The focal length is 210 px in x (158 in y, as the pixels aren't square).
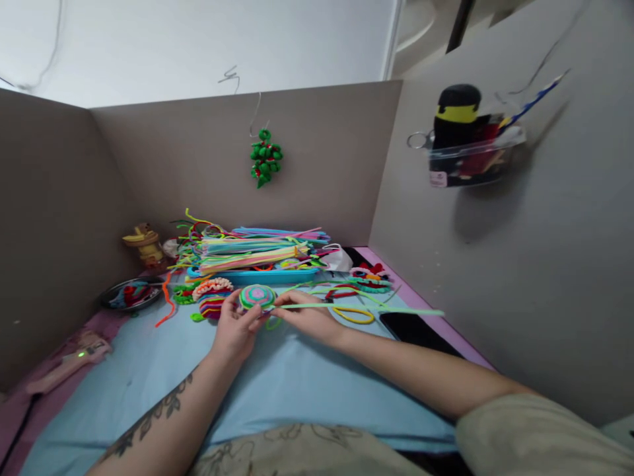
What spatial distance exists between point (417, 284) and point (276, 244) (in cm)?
37.4

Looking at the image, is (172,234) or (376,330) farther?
(172,234)

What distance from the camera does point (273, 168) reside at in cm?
51.4

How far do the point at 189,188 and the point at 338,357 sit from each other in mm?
699

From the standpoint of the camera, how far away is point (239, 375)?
318 mm

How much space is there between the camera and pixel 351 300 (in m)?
0.53

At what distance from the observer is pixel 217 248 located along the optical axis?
0.51m

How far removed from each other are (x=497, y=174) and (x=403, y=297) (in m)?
0.38

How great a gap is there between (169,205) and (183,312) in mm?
450

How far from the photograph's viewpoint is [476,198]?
39.3 cm

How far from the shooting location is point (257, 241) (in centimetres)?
57.9

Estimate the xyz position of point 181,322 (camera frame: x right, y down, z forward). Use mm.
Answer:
(-297, 250, 403)

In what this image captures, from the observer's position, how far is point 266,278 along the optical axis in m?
0.53

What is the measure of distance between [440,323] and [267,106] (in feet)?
2.54

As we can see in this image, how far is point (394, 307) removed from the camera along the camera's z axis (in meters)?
0.52

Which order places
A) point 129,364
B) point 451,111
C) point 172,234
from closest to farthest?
point 451,111
point 129,364
point 172,234

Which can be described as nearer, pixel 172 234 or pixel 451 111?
pixel 451 111

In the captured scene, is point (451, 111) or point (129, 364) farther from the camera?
point (129, 364)

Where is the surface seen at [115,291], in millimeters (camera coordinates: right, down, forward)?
(-508, 182, 424)

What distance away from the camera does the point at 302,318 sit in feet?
1.10

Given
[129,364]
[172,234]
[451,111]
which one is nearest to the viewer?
[451,111]

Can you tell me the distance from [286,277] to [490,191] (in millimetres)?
439

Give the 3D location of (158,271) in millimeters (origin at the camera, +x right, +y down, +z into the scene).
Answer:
(-510, 142, 572)
